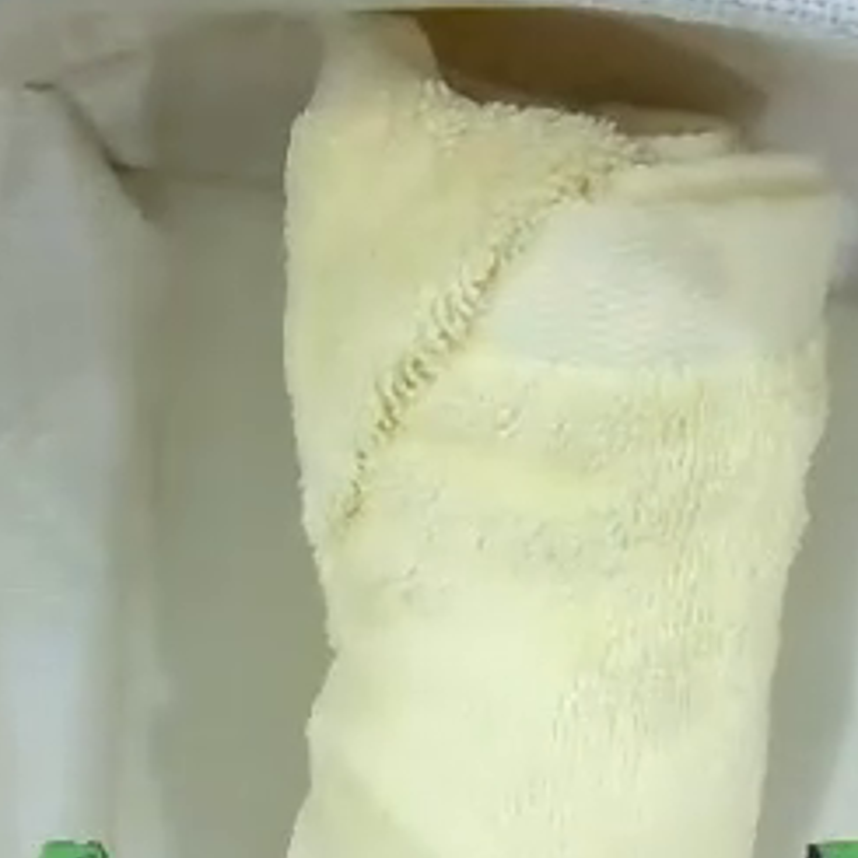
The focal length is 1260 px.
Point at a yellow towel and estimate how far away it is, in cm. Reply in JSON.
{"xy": [534, 660], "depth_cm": 15.8}
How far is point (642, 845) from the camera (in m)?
0.173
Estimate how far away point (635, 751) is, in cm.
16.5
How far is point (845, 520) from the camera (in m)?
0.241
